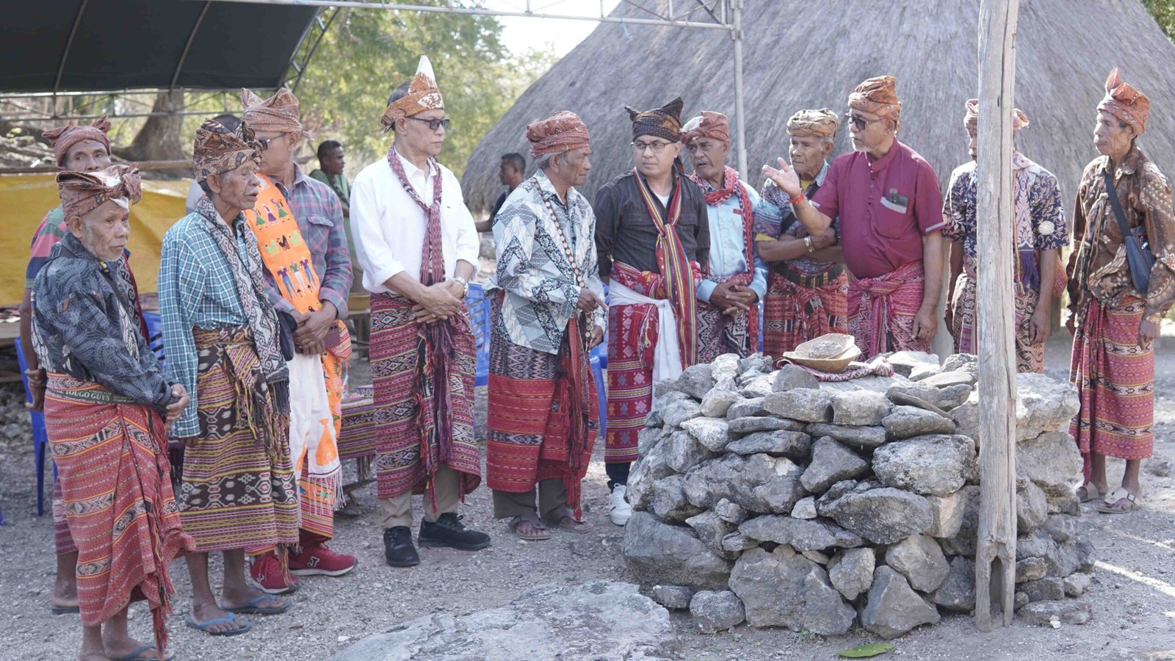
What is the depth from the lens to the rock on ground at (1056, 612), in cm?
365.8
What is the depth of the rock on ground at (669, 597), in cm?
391.0
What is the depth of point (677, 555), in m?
3.955
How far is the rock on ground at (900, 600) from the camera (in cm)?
358.8
